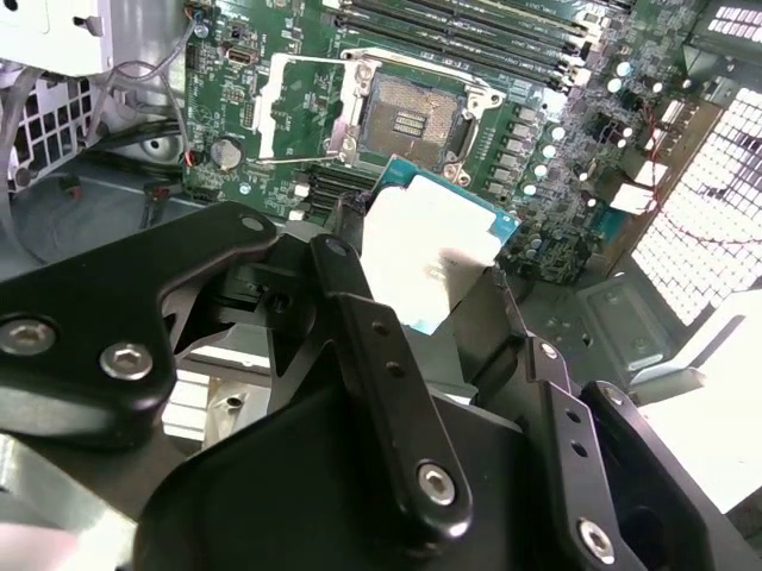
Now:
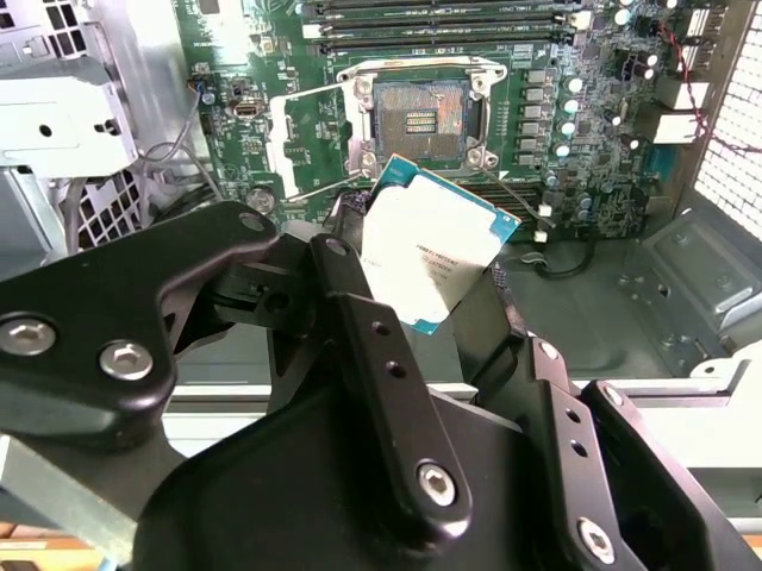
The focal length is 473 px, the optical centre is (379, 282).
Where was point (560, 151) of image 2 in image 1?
[527, 189]
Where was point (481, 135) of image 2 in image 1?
[462, 153]
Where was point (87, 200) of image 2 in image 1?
[33, 95]
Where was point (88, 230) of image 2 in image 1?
[26, 128]
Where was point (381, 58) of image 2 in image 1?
[390, 50]
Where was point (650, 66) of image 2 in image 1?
[625, 136]
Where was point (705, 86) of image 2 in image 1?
[664, 169]
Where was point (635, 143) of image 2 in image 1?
[592, 201]
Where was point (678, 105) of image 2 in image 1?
[638, 178]
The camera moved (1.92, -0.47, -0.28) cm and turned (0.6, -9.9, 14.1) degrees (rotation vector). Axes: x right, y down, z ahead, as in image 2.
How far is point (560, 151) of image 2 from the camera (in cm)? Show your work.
Match in image 1: (527, 189)
Lens distortion: small
With the camera's turn undone = (527, 189) rotated by (-0.6, 9.9, -14.1) degrees = (592, 142)
Parallax in x = 592 - 560 = 32 px
Pixels from centre = 592 - 379 = 213 px
Depth = (focal length · move right - pixels from centre · move ahead) / parallax = (473 · 1.92 - 213 · (-0.28)) / 32 = (908.16 - (-59.64)) / 32 = 967.8 / 32 = 30.2 cm
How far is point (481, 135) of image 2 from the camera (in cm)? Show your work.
Match in image 1: (462, 153)
Lens distortion: small
With the camera's turn undone = (462, 153) rotated by (-0.6, 9.9, -14.1) degrees = (513, 126)
Parallax in x = 513 - 481 = 32 px
Pixels from centre = 513 - 379 = 134 px
Depth = (focal length · move right - pixels from centre · move ahead) / parallax = (473 · 1.92 - 134 · (-0.28)) / 32 = (908.16 - (-37.52)) / 32 = 945.68 / 32 = 29.6 cm
